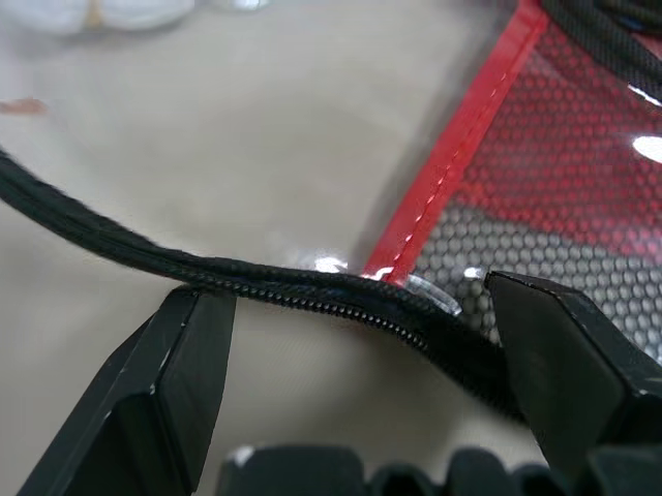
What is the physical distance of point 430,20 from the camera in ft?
0.484

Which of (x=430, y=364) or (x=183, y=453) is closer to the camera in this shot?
(x=183, y=453)

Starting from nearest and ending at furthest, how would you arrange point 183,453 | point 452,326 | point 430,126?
point 183,453
point 452,326
point 430,126

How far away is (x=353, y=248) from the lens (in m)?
0.112

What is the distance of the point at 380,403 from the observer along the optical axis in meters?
0.096

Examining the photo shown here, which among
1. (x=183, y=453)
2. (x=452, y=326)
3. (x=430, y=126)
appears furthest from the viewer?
(x=430, y=126)

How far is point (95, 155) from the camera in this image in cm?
11.4

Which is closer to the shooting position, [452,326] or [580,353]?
[580,353]

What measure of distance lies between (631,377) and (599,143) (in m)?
0.094

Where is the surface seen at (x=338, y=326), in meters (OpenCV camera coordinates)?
(0.002, 0.019, 0.101)

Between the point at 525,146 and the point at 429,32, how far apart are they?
0.191 ft

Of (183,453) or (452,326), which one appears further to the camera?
(452,326)

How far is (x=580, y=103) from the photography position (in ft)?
0.428

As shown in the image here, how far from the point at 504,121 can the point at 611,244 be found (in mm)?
47

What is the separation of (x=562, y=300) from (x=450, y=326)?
2.7 cm

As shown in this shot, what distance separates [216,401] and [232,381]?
1.5 cm

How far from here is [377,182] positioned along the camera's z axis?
0.120 m

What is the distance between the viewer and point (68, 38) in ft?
0.428

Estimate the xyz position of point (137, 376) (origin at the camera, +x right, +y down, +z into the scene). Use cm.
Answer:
(-2.9, 1.9, 6.1)

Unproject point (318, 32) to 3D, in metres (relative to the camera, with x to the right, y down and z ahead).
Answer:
(-0.005, -0.077, 0.144)

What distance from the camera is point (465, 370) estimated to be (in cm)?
9.2

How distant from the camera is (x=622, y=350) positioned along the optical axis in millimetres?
63

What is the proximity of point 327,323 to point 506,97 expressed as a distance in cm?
9.0
